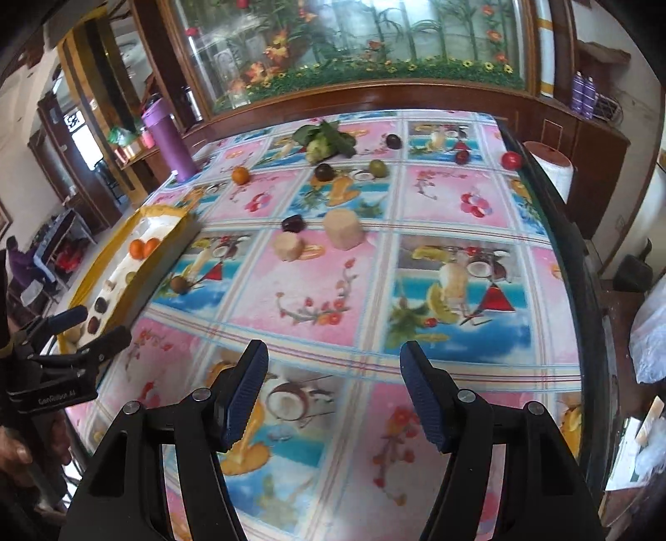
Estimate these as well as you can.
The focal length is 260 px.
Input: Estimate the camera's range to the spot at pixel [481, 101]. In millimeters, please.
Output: 800 mm.
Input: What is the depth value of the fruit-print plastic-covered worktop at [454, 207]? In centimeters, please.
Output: 26.1 cm.
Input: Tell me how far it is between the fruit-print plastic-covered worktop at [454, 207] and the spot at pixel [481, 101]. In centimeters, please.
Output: 104.6 cm.
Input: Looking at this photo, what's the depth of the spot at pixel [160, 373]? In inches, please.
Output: 8.0 in.
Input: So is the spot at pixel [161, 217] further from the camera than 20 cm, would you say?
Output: Yes.
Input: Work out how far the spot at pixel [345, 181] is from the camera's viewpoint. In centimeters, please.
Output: 33.6 cm.
